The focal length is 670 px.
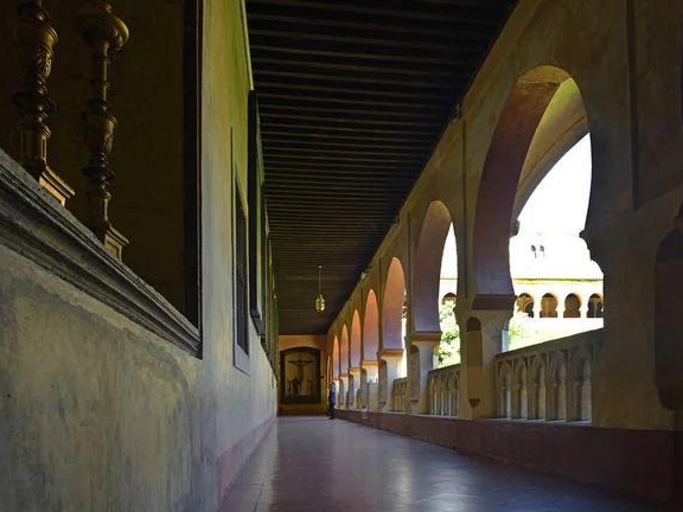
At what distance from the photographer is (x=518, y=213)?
33.2 ft

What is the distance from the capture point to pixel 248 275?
7787 millimetres

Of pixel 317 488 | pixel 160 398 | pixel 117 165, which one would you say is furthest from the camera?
pixel 317 488

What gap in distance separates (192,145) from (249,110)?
4.86 meters

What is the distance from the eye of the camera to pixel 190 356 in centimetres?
306

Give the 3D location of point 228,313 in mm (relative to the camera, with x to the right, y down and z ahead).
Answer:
(-864, 439, 5120)

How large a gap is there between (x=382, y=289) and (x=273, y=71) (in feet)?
29.3

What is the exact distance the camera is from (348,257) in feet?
61.0

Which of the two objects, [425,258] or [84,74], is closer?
[84,74]

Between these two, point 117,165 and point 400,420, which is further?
point 400,420

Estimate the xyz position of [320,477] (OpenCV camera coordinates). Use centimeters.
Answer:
(-18, 194, 589)

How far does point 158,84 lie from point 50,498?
2687 millimetres

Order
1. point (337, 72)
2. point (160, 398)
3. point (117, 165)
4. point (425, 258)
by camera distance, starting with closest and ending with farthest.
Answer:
point (160, 398)
point (117, 165)
point (337, 72)
point (425, 258)

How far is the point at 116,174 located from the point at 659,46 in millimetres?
3395

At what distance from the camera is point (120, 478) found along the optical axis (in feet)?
5.47

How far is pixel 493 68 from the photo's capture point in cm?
750

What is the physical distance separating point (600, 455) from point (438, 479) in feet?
4.50

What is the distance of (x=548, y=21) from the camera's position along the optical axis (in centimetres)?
607

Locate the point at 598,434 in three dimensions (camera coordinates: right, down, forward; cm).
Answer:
(189, 131, 494)

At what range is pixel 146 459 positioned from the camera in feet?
6.54

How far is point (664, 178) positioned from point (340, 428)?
539 inches

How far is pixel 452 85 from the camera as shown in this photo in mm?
8401

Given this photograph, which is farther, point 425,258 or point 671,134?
point 425,258
